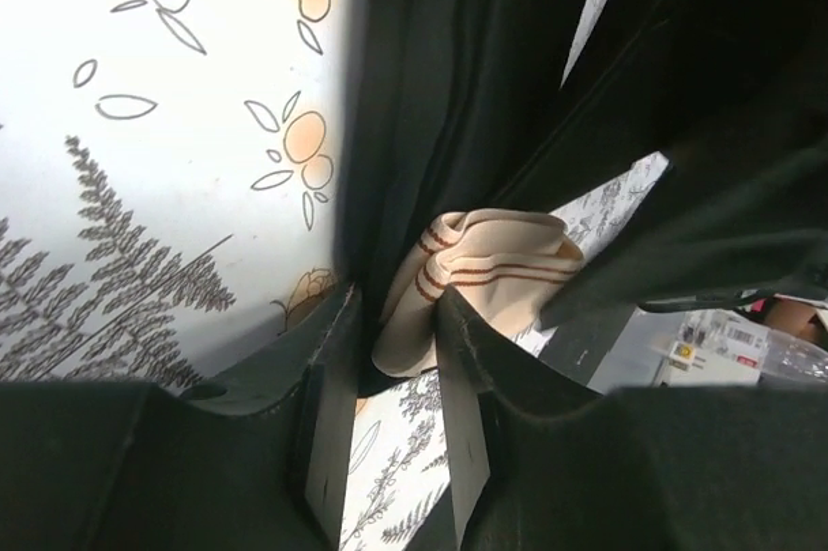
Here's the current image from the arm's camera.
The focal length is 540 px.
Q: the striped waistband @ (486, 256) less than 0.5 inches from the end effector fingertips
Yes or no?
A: No
